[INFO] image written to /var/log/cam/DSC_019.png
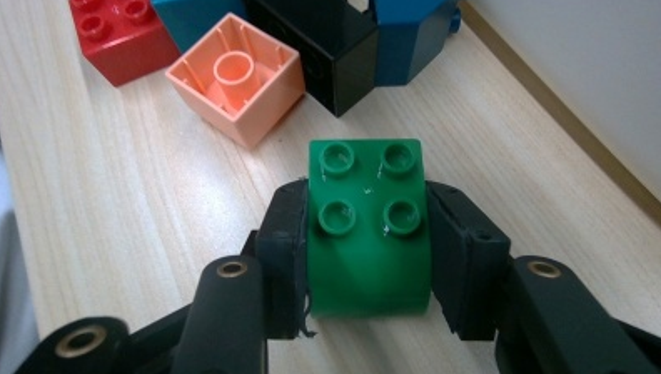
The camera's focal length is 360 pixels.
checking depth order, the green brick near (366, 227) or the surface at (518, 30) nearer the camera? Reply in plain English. Between the green brick near (366, 227) and the surface at (518, 30), the lens is nearest to the green brick near (366, 227).
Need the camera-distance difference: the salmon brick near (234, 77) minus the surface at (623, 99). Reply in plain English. The distance from the camera to the salmon brick near (234, 77) exceeds that to the surface at (623, 99) by 2.3 cm.
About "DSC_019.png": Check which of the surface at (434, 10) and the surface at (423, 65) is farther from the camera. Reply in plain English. Out of the surface at (434, 10) and the surface at (423, 65), the one further from the camera is the surface at (423, 65).
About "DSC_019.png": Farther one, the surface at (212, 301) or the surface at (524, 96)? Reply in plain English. Of the surface at (212, 301) and the surface at (524, 96), the more remote from the camera is the surface at (524, 96).
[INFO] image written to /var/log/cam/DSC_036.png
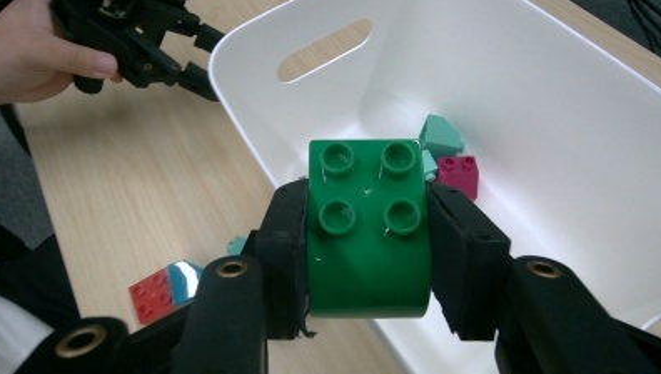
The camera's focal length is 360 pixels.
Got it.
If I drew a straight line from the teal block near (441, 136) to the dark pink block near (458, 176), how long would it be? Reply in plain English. The real-world distance between the teal block near (441, 136) and the dark pink block near (458, 176) is approximately 3.9 cm.
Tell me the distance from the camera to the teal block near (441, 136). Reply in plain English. The teal block near (441, 136) sits 30.3 cm from the camera.
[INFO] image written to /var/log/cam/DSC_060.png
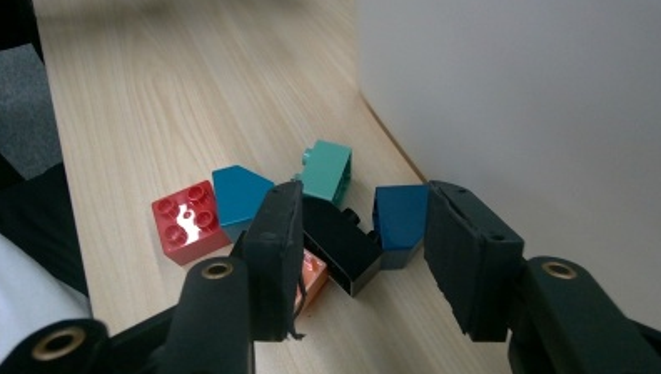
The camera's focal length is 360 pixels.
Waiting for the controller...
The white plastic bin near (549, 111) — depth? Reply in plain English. The white plastic bin near (549, 111) has a depth from the camera of 9.7 cm.
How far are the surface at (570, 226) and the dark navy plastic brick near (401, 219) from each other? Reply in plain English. The estimated distance from the dark navy plastic brick near (401, 219) to the surface at (570, 226) is 6.6 cm.
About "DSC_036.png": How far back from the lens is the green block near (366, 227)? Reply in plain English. Seen from the camera, the green block near (366, 227) lies at a depth of 9.3 cm.
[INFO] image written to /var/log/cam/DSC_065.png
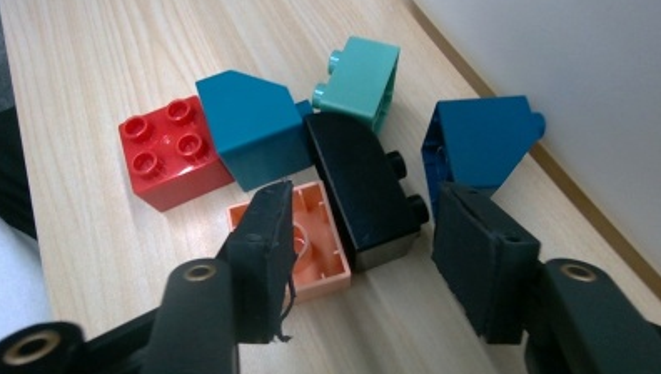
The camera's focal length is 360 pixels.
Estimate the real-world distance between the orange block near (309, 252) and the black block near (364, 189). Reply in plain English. The 3D distance between the orange block near (309, 252) and the black block near (364, 189) comes to 2.6 cm.
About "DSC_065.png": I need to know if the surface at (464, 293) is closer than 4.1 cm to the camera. Nope
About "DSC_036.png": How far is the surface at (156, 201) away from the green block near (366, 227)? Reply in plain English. Measured point to point, the surface at (156, 201) and the green block near (366, 227) are 29.3 cm apart.
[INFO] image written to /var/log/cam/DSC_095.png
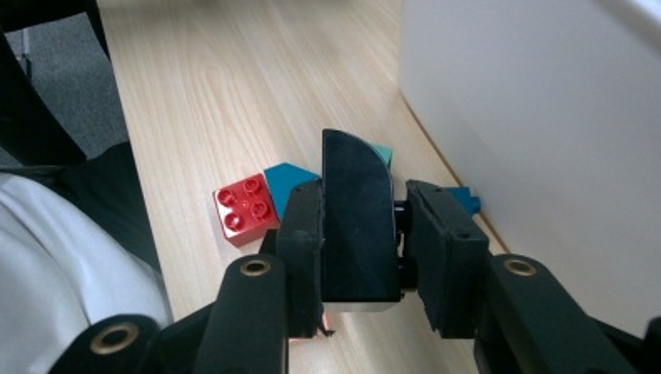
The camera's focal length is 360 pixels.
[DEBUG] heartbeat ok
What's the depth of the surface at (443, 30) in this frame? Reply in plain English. Looking through the camera, the surface at (443, 30) is about 15.5 cm away.
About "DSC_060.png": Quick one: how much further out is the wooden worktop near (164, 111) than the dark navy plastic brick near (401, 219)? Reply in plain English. Relative to the camera, the wooden worktop near (164, 111) is deeper than the dark navy plastic brick near (401, 219) by 8.0 cm.
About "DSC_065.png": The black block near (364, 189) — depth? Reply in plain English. The z-distance from the camera to the black block near (364, 189) is 10.6 cm.
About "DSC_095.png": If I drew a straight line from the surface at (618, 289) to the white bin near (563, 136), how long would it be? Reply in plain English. The distance separating the surface at (618, 289) and the white bin near (563, 136) is roughly 6.1 cm.
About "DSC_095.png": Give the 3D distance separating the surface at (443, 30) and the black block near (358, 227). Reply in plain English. The distance of the surface at (443, 30) from the black block near (358, 227) is about 10.5 cm.
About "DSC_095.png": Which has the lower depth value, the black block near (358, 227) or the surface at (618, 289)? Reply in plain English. Between the black block near (358, 227) and the surface at (618, 289), the lens is nearest to the black block near (358, 227).
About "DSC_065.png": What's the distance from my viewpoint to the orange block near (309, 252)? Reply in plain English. Looking through the camera, the orange block near (309, 252) is about 11.2 cm away.
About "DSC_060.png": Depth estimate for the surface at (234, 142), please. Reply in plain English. The distance from the camera to the surface at (234, 142) comes out to 22.7 cm.
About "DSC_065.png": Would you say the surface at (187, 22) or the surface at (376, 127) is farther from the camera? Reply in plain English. Comparing how far the surface at (187, 22) and the surface at (376, 127) are from the camera, the farther is the surface at (187, 22).
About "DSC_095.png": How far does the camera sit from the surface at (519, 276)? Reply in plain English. The surface at (519, 276) is at a depth of 6.7 cm.
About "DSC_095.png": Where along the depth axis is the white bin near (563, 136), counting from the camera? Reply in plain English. Seen from the camera, the white bin near (563, 136) lies at a depth of 11.5 cm.
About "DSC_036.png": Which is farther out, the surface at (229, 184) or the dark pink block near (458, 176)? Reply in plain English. Comparing the surface at (229, 184) with the dark pink block near (458, 176), the object at greater depth is the surface at (229, 184).
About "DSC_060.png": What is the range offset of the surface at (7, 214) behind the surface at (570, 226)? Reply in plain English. The difference in camera distance, the surface at (7, 214) minus the surface at (570, 226), is 16.5 cm.
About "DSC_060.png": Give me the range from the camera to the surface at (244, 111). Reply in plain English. In camera coordinates, the surface at (244, 111) has a depth of 23.9 cm.
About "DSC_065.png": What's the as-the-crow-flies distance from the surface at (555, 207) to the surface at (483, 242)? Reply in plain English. The direct distance between the surface at (555, 207) and the surface at (483, 242) works out to 8.0 cm.
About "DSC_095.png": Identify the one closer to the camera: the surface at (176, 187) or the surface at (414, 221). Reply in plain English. Looking at the surface at (176, 187) and the surface at (414, 221), the camera sits closer to the surface at (414, 221).
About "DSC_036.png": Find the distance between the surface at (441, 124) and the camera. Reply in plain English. As far as I can tell, the surface at (441, 124) is 30.9 cm from the camera.
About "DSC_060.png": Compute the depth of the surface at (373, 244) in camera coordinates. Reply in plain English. The camera is separated from the surface at (373, 244) by 15.7 cm.
